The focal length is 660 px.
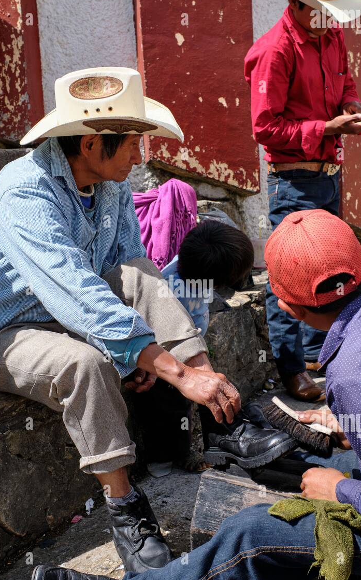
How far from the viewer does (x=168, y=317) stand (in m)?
2.33

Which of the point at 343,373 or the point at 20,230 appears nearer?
the point at 343,373

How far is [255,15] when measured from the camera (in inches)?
180

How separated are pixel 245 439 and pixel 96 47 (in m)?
2.92

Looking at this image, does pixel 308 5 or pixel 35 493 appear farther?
pixel 308 5

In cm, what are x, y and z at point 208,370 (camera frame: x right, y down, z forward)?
(10, 28, 225)

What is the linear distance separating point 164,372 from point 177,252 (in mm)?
1240

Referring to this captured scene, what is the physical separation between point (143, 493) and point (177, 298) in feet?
2.69

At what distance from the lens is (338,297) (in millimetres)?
1663

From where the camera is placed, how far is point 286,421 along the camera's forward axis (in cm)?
210

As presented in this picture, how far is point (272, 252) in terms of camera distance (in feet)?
5.69

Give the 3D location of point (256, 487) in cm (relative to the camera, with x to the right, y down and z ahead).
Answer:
(24, 63, 208)

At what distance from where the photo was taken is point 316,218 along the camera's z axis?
5.61ft

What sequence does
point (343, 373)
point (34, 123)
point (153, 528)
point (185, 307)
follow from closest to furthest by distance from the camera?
1. point (343, 373)
2. point (153, 528)
3. point (185, 307)
4. point (34, 123)

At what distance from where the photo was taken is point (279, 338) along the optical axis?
3.43 meters

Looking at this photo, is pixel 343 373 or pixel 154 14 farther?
pixel 154 14

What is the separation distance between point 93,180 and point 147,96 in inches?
70.0

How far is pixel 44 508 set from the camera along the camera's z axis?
2.40 metres

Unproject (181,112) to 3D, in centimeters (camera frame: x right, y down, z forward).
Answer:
(0, -112, 418)

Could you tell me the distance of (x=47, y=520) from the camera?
2.41 metres

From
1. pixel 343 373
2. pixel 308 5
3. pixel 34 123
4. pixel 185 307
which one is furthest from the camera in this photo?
pixel 34 123

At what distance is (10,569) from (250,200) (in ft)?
10.4

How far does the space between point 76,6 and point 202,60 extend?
838 mm
